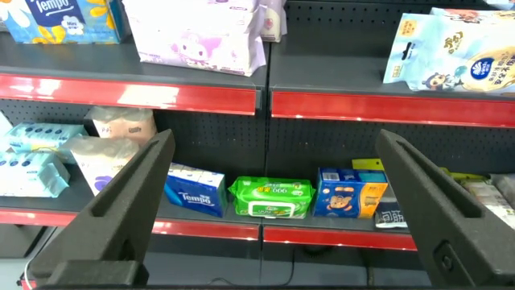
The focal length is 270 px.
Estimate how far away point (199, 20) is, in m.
0.376
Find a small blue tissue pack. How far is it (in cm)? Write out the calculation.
Location: (35, 176)
Endpoints: (35, 152), (35, 196)
Size in pixels = 196 - 152 = 44 px
True size ≈ 11.4 cm
Depth = focal length · true size / size in pixels = 270 · 11.4 / 44 = 70.0 cm
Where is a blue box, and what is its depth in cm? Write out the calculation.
Location: (351, 188)
Endpoints: (317, 192), (382, 194)
Size in pixels = √((382 - 317)² + (194 - 192)²) = 65 px
True size ≈ 15.7 cm
Depth = focal length · true size / size in pixels = 270 · 15.7 / 65 = 65.2 cm
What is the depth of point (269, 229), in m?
0.665
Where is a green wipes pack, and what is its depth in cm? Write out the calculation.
Location: (270, 197)
Endpoints: (234, 195), (311, 200)
Size in pixels = √((311 - 234)² + (200 - 195)²) = 77 px
True size ≈ 18.0 cm
Depth = focal length · true size / size in pixels = 270 · 18.0 / 77 = 63.1 cm
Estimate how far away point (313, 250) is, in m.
1.001
